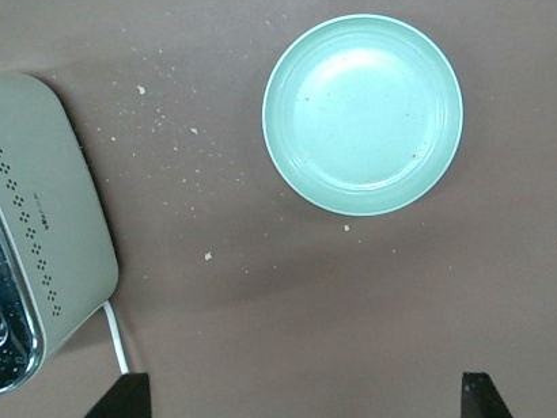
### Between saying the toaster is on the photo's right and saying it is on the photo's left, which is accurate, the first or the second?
the second

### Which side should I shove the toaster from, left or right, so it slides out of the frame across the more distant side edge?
left

